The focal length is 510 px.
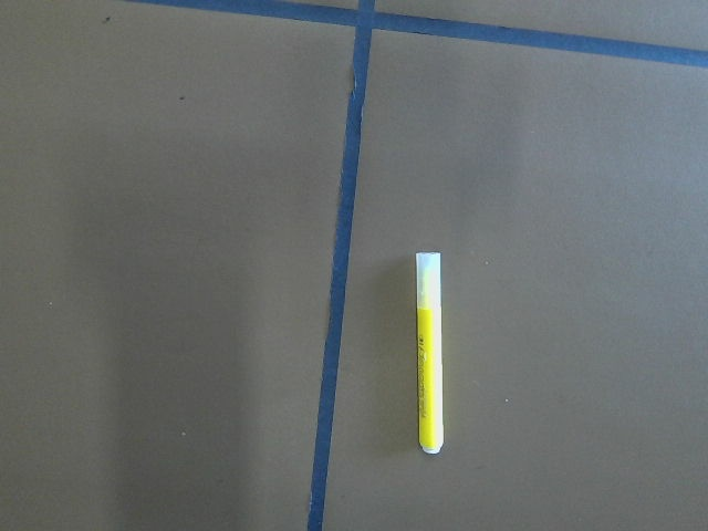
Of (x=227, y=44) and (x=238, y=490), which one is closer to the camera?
(x=227, y=44)

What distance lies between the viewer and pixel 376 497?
13.88 inches

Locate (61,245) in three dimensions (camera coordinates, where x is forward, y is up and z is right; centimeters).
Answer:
(33.0, 1.2, -19.0)

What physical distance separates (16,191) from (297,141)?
0.182m

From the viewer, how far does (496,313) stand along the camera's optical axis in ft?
1.125

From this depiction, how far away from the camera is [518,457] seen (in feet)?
1.158

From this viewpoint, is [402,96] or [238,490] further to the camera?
[238,490]

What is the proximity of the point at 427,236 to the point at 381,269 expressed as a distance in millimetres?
38

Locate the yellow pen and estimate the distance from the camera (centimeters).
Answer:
(430, 352), 33.6 centimeters

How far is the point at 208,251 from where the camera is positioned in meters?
0.333

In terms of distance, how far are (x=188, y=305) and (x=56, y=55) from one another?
0.176 meters

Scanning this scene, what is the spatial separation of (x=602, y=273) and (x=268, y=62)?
25.9 centimetres

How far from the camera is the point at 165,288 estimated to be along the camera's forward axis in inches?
13.17

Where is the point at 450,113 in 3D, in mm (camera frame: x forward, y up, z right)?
(329, 97, 61)

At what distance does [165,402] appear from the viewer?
1.120 ft

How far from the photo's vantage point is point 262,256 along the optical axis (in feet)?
1.097

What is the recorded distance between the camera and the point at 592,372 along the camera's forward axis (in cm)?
34.9
